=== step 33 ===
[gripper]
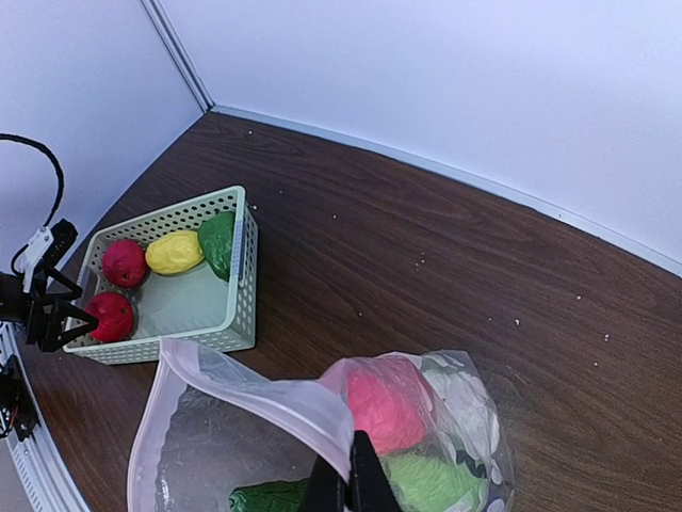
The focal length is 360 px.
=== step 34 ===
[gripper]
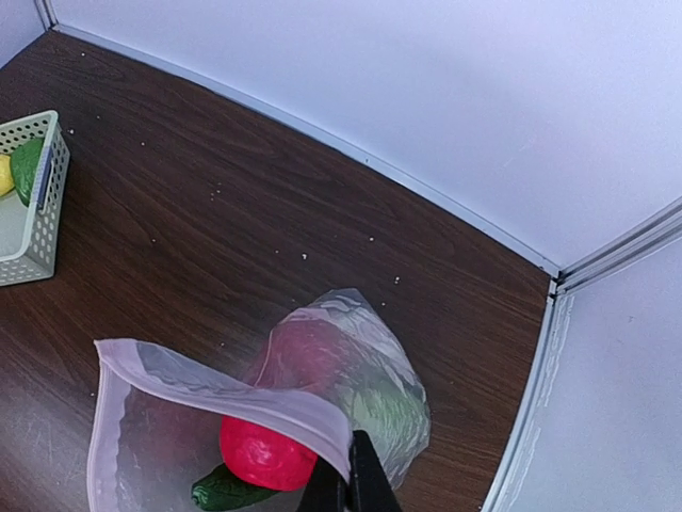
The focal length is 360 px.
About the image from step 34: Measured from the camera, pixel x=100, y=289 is 34.7 cm away.
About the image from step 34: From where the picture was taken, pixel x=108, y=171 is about 40.4 cm away.
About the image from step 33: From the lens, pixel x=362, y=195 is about 51.8 cm away.
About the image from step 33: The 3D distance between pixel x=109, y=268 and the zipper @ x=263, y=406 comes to 51.6 cm.
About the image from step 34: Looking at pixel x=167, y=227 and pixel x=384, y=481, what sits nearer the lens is pixel x=384, y=481.
